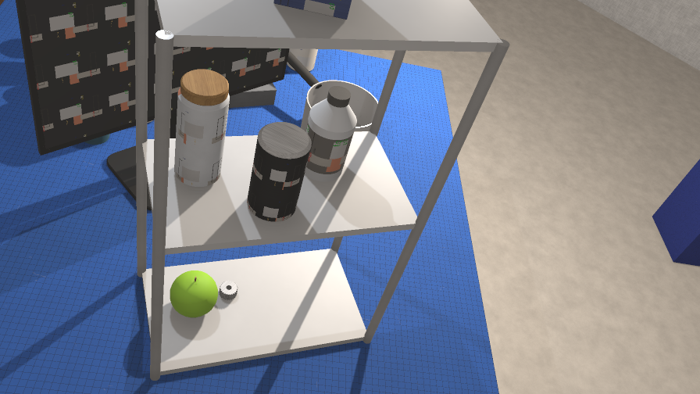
<question>Say the depth of the jar near column 201, row 127. Round it. Write numbers in words.</question>
<answer>Seventy-six centimetres</answer>
<question>Now determine: the spot at pixel column 655, row 234 or the spot at pixel column 43, row 330, which is farther from the camera?</question>
<answer>The spot at pixel column 655, row 234</answer>
<question>What's the camera depth reading for the gear near column 228, row 290? Round it. Write numbers in words.</question>
<answer>One hundred eight centimetres</answer>
<question>How far away from the viewer does the spot at pixel column 230, row 157 sit? Round it. Write numbers in words.</question>
<answer>Ninety centimetres</answer>
<question>Give an estimate of the distance between the can near column 278, row 171 and the gear near column 228, row 290. Round it. Write numbers in words.</question>
<answer>Thirty-nine centimetres</answer>
